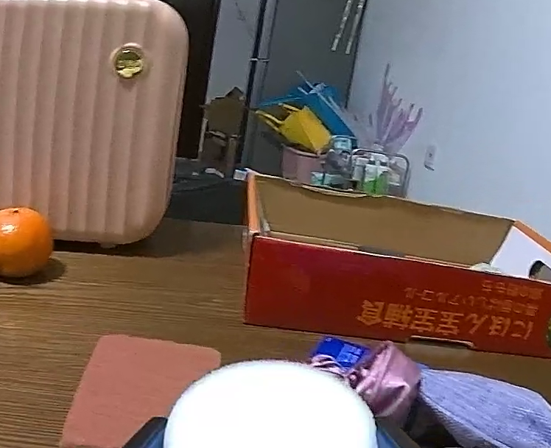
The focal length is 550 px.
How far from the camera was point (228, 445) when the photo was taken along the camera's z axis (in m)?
0.116

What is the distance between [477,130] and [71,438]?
1687mm

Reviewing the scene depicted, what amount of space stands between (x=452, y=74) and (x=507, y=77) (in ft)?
1.222

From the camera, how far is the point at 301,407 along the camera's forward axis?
12.6 cm

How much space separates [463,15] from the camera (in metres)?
1.821

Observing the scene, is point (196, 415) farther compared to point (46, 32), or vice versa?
point (46, 32)

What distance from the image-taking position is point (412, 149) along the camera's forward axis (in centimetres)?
217.2

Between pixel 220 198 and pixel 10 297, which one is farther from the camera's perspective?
pixel 220 198

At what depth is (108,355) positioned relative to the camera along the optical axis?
28.0 cm

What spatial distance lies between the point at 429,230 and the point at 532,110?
3.230ft

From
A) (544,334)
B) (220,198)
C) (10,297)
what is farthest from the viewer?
(220,198)

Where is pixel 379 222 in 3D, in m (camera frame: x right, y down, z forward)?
(0.119, -0.003, 0.626)

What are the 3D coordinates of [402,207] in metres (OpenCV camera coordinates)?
(0.145, -0.021, 0.624)

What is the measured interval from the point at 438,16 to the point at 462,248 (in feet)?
5.507

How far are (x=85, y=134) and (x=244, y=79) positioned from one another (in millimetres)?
4417

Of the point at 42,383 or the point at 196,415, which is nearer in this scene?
the point at 196,415

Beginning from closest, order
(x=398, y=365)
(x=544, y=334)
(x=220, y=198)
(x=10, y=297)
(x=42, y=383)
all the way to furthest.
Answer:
(x=398, y=365) < (x=42, y=383) < (x=10, y=297) < (x=544, y=334) < (x=220, y=198)

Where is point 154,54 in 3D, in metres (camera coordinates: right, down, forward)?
(-0.103, -0.148, 0.452)

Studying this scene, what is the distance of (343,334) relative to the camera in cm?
41.7

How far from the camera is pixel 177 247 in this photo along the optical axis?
1.787 feet

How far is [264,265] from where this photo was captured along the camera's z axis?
1.292 ft

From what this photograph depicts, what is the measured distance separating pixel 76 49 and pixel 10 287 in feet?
0.680

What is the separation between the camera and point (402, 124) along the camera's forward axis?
2.296m
